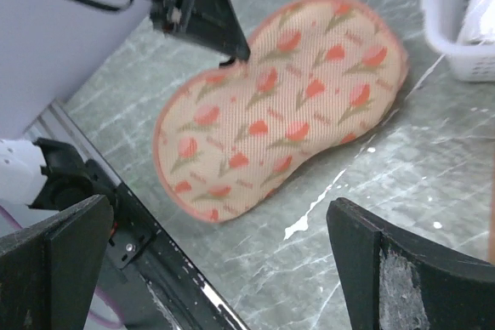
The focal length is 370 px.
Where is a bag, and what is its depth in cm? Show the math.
Location: (274, 119)
Edge pixels: (164, 187), (385, 25)
Size in pixels = √((385 − 164)² + (187 − 25)²) = 274 px
Actual size ≈ 31.8 cm
Depth = focal length × actual size ÷ size in pixels = 370 × 31.8 ÷ 274 = 42.9 cm
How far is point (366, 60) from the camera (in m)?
0.41
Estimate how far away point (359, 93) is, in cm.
42.2
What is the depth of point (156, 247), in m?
0.51
